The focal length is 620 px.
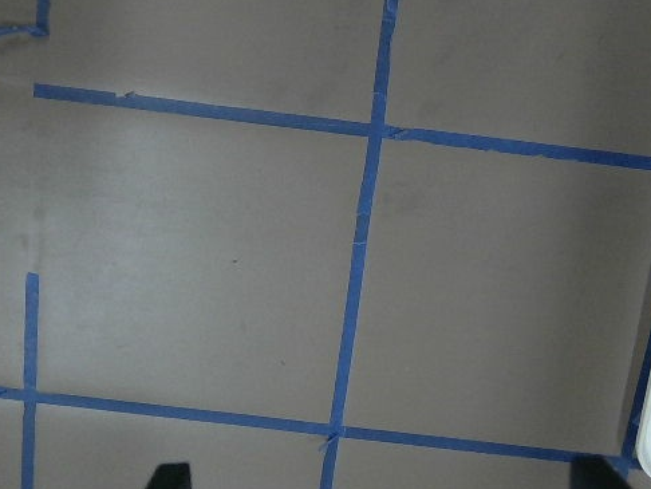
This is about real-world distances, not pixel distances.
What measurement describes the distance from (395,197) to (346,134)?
59 millimetres

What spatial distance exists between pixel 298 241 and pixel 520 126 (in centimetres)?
18.3

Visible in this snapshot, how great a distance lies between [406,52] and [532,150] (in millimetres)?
116

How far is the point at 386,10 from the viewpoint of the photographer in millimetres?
436

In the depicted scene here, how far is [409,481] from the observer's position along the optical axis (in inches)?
19.88

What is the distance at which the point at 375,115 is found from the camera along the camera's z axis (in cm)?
45.0

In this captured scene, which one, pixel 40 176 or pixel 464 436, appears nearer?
pixel 40 176

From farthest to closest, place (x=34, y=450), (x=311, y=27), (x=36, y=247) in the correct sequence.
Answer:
1. (x=34, y=450)
2. (x=36, y=247)
3. (x=311, y=27)

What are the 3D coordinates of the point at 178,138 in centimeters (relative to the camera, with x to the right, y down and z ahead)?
(-10.7, -7.7, 45.4)

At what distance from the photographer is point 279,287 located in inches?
18.70

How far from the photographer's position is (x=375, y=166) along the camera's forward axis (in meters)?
0.46

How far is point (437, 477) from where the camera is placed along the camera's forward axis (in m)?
0.50

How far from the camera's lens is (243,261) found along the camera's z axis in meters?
0.47

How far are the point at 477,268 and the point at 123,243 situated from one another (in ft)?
0.88

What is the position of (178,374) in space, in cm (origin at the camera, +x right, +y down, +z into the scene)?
(-11.5, 10.2, 48.8)

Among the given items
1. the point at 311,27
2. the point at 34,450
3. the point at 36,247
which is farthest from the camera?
the point at 34,450

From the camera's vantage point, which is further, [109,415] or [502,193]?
[109,415]

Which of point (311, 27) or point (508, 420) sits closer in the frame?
point (311, 27)

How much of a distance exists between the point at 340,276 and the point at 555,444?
0.22m

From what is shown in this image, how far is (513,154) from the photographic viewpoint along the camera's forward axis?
1.491 feet

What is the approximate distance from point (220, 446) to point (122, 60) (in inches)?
11.99

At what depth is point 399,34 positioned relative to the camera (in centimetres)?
43.9

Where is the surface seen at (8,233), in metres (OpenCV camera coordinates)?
(-0.237, -0.008, 0.466)
